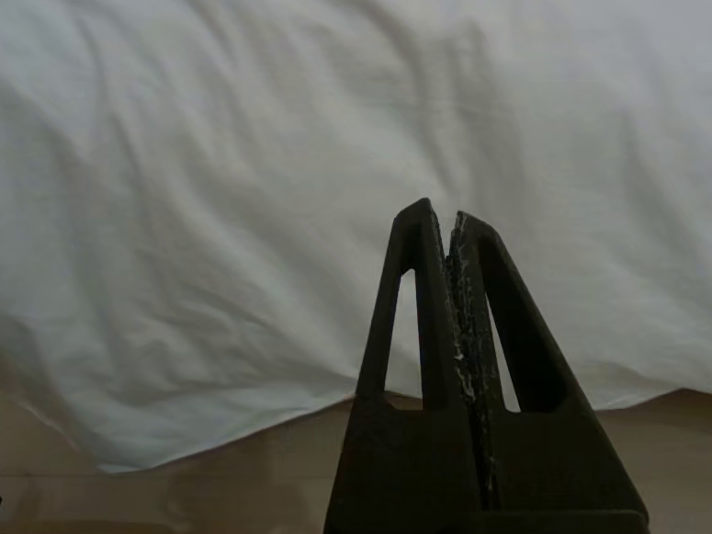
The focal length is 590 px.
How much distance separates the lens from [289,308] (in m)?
0.455

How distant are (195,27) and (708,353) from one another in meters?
0.434

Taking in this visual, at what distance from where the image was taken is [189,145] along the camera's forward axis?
403 mm

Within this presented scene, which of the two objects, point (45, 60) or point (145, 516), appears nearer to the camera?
point (45, 60)

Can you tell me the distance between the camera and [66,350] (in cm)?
50.7

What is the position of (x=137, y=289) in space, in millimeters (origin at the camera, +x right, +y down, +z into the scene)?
(-167, 17, 475)

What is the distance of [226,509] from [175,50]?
1.819 feet

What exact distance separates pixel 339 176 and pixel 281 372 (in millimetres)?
197

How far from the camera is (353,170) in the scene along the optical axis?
403mm

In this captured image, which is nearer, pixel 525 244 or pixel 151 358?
pixel 525 244

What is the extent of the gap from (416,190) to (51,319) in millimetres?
306

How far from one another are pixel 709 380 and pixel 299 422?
50.2 cm

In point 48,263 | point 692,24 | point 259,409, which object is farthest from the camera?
point 259,409

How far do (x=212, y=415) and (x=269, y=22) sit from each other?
1.212 ft

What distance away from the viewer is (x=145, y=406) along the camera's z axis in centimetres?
56.5

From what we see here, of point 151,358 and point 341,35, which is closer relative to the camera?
point 341,35

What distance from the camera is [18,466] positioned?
786 mm

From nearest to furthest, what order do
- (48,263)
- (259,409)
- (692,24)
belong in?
1. (692,24)
2. (48,263)
3. (259,409)

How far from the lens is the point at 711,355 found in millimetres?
434

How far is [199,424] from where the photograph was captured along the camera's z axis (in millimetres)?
586

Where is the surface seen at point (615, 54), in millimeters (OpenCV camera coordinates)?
(159, -130, 350)

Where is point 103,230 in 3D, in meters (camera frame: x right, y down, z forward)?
(-0.181, -0.027, 0.445)

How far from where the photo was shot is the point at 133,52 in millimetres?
396
